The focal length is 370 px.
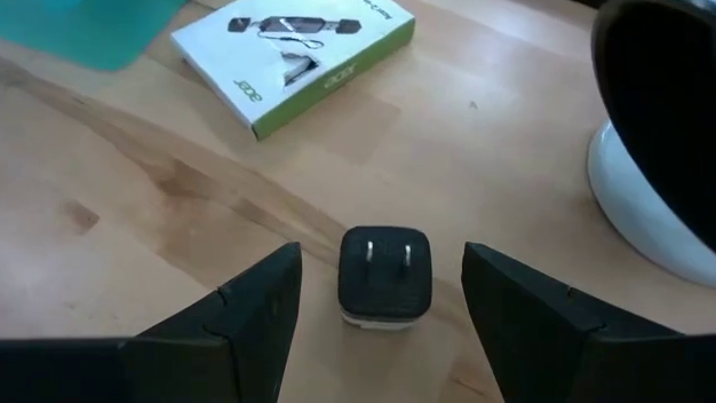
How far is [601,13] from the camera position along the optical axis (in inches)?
4.87

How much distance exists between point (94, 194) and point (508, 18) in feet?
0.831

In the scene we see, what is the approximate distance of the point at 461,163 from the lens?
0.186 metres

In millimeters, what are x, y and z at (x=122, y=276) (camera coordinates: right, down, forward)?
(-102, 33, 160)

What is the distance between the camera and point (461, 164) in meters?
0.186

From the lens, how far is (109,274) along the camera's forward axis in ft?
0.527

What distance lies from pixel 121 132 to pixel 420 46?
17.3 cm

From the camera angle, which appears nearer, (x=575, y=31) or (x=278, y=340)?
(x=278, y=340)

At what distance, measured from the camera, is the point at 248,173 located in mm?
183

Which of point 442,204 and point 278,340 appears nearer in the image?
point 278,340

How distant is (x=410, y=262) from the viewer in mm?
125

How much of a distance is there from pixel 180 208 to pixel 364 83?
117mm

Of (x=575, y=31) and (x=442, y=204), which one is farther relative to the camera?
(x=575, y=31)

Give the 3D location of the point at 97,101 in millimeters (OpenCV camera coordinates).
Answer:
(-143, -55, 202)

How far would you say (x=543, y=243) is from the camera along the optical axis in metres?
0.168

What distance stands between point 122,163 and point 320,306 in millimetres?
124

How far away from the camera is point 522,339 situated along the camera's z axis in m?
0.077

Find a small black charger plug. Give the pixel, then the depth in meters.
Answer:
(383, 285), 0.121 meters
